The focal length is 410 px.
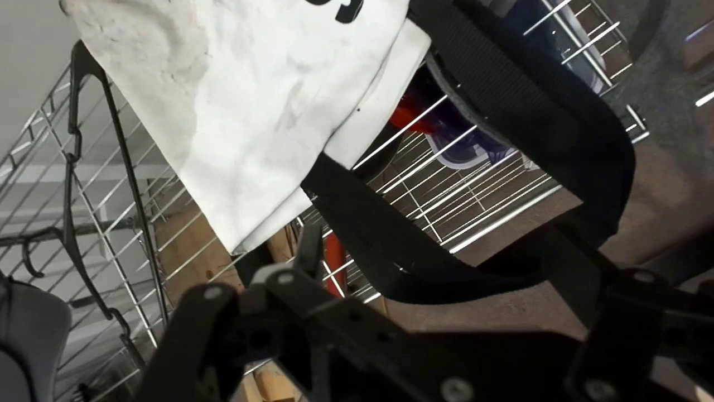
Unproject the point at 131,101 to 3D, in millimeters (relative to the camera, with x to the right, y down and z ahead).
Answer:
(-219, -96, 393)

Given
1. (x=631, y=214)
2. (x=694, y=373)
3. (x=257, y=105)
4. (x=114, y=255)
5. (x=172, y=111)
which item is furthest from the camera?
(x=631, y=214)

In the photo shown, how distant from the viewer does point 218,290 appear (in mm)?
108

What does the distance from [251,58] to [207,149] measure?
0.300 feet

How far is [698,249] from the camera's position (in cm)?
98.3

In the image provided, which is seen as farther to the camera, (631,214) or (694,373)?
(631,214)

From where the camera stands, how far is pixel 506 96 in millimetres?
224

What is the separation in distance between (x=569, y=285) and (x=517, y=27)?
0.190m

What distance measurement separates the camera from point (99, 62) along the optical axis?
0.394 metres

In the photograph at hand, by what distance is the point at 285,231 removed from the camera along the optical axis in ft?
2.273

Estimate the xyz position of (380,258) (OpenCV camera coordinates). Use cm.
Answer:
(1.6, 4.3, 30.8)

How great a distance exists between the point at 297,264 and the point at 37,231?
554mm

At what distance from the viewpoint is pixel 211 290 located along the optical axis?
4.21 inches

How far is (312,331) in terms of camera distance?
94 mm

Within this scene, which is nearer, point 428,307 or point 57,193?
point 57,193

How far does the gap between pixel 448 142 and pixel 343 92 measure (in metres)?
0.191

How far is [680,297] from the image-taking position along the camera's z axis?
11.4 cm
